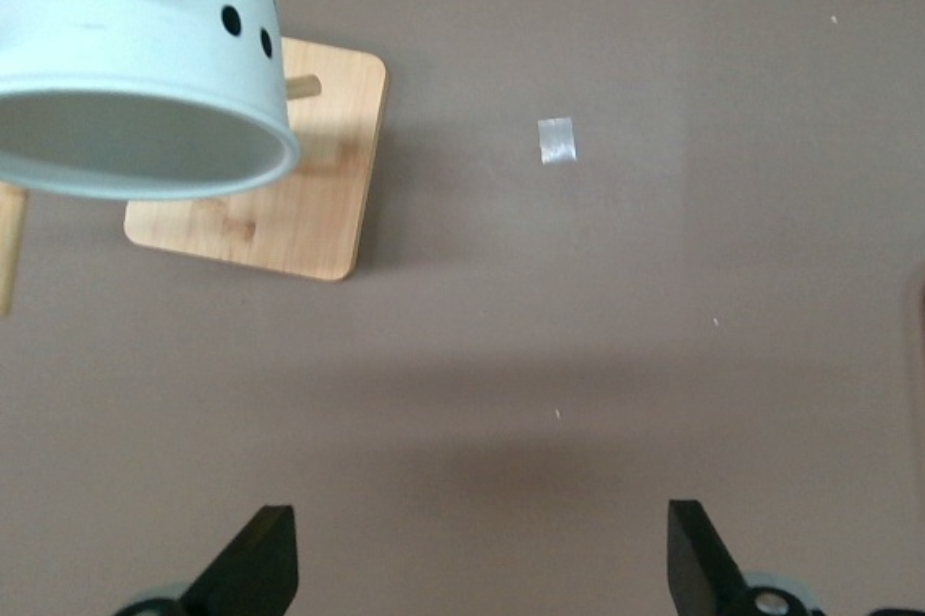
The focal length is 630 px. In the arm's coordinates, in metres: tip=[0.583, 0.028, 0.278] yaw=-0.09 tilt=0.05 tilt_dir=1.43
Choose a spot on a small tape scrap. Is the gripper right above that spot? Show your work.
Small tape scrap: pixel (555, 132)
Spot straight below the gripper: (511, 348)
Offset right in the picture ≈ 0.034 m
Offset up in the picture ≈ 0.154 m
Picture right, in the arm's axes = (cos(yaw), sin(yaw)) = (cos(-0.09), sin(-0.09)) = (0.996, -0.090)
Picture up, in the arm's axes = (-sin(yaw), cos(yaw)) = (0.090, 0.996)
Move = offset right × picture right + offset up × picture up = 0.034 × (0.996, -0.090) + 0.154 × (0.090, 0.996) = (0.048, 0.150) m
Target = tip + move = (0.583, 0.028) + (0.048, 0.150) = (0.631, 0.178) m
Length of the move = √(0.048² + 0.150²) = 0.157 m
Lined up (within 0.02 m)? 0.157 ≥ 0.02, so no
